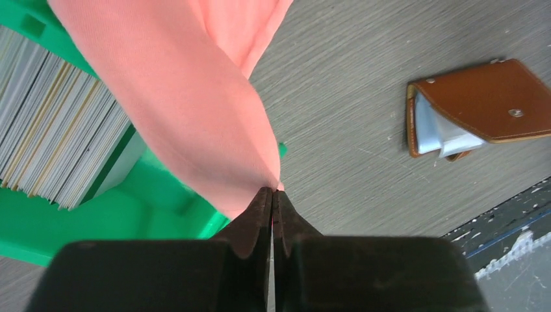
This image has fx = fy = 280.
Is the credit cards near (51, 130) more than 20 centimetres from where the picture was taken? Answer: No
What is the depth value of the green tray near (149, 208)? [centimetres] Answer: About 22.6 centimetres
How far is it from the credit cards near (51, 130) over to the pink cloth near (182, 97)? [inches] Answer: About 3.0 inches
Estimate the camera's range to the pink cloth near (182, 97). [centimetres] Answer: About 12.7 centimetres
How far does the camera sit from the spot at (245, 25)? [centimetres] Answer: About 18.4 centimetres
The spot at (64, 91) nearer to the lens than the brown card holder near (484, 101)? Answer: Yes
